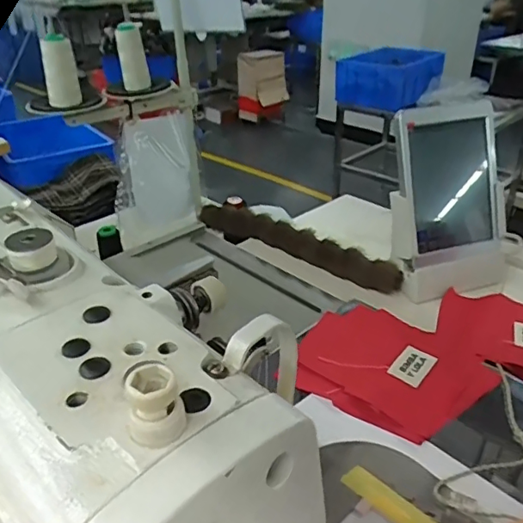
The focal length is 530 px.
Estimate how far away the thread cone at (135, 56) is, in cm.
89.7
